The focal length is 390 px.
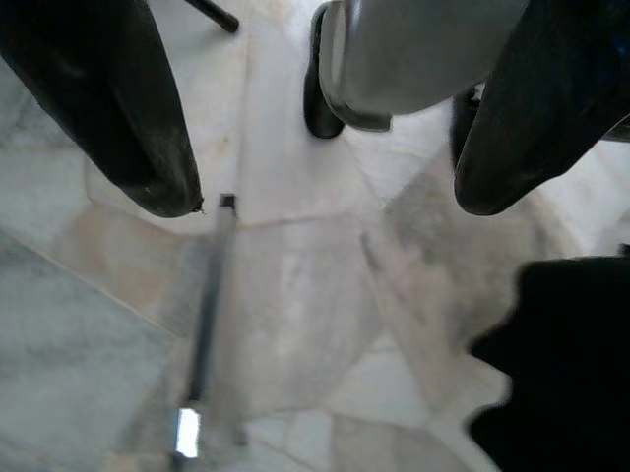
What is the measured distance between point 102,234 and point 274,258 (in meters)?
0.26

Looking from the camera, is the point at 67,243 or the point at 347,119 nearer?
the point at 347,119

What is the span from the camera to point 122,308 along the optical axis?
59.5 centimetres

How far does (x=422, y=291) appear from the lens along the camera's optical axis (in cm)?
63.0

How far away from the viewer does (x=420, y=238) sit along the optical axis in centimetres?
62.5

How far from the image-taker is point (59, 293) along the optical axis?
58.9 cm

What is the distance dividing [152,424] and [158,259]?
0.843ft

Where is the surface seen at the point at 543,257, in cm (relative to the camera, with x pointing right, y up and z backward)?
(37.5, -2.6, -64.0)

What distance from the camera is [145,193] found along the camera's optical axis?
82mm

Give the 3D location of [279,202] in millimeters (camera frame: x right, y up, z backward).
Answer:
(-55, 61, -605)

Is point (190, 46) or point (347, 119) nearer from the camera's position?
point (347, 119)

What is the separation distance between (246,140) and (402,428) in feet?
1.71

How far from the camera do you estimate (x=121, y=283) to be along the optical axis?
594 millimetres

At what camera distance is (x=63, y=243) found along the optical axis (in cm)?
58.6

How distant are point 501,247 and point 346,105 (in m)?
0.44

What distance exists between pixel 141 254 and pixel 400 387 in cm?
45.8

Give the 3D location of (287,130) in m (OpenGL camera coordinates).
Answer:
(-0.041, 0.170, -0.600)

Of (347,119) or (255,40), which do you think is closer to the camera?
(347,119)

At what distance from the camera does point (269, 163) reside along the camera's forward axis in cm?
60.0

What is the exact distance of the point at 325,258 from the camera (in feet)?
2.02

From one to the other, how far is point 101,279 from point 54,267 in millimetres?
72
